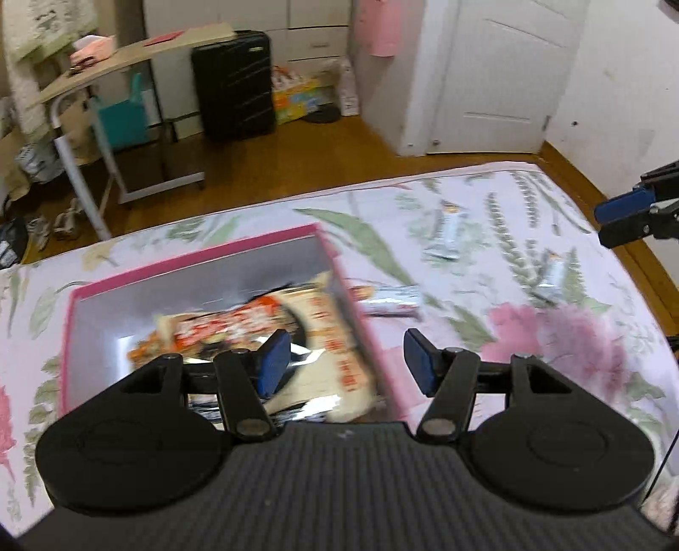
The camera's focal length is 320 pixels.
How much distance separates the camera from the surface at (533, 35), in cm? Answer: 98.8 centimetres or so.
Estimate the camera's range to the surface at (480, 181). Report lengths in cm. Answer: 56.9 centimetres or so.
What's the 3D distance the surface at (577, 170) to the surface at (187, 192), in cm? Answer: Just about 198.1 centimetres.
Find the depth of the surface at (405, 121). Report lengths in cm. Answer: 127.7 centimetres.
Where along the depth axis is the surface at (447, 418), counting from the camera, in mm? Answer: It's 65 millimetres away.
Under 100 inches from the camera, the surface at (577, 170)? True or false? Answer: True.
